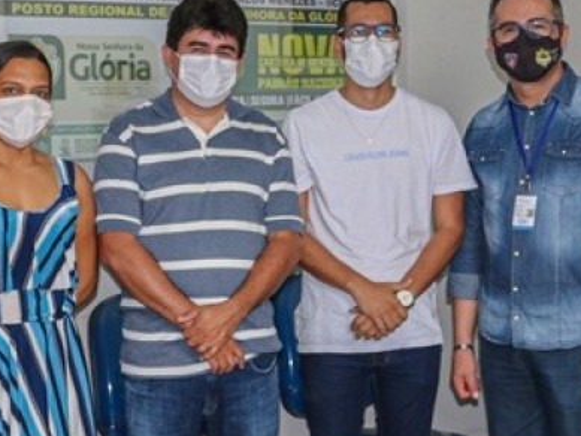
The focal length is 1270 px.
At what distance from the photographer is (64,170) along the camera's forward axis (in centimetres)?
298

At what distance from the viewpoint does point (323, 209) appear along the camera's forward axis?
11.0ft

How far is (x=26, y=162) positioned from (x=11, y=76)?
20 centimetres

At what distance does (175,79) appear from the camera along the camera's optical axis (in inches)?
124

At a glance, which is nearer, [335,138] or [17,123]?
[17,123]

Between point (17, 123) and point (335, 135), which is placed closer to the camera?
point (17, 123)

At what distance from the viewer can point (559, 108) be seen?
3.26m

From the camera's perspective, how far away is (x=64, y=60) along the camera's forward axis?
3851 millimetres

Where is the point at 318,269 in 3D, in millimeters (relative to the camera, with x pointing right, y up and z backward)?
(74, -134, -3302)

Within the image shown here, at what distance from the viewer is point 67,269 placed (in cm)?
291

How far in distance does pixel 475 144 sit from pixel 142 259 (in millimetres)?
996

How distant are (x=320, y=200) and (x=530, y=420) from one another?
809 millimetres

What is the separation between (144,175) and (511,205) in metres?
0.95

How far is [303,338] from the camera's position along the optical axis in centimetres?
338

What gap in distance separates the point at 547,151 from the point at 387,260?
1.63 feet

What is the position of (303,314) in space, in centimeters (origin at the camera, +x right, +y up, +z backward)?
(4, -26, -338)

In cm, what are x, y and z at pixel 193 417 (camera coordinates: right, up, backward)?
(-24, -49, -313)

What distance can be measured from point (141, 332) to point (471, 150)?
104cm

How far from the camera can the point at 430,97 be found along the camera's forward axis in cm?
453

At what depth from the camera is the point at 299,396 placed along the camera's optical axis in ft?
12.9
